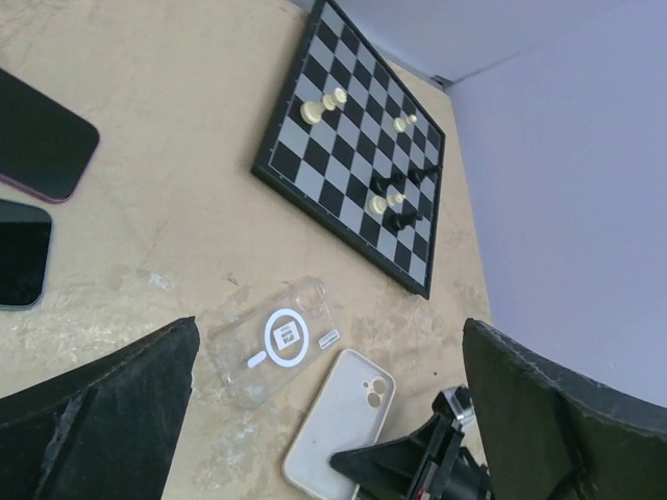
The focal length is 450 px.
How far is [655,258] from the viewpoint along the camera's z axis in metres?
0.653

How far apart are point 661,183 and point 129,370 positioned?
0.784 metres

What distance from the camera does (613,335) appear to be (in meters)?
0.686

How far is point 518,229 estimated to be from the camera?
2.619 ft

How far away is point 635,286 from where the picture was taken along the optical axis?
2.194 feet

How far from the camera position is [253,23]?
0.515m

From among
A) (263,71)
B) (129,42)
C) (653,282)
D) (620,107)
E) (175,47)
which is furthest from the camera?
(620,107)

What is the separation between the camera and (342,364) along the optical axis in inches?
19.72

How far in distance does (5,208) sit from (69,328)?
89 mm

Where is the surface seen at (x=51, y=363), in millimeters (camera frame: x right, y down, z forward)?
(-188, 75, 304)

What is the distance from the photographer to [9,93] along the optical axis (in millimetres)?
314

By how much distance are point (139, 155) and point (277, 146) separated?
0.141 m

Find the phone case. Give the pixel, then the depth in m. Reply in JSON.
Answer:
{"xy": [270, 339], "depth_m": 0.429}

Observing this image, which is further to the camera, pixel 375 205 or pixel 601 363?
pixel 601 363

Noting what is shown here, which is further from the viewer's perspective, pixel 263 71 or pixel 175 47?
pixel 263 71

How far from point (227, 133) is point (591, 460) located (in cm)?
43.8

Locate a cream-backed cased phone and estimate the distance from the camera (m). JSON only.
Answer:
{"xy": [338, 416], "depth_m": 0.481}

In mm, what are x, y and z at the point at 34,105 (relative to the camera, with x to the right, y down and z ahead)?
(-210, -102, 323)

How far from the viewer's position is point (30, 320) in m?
0.301
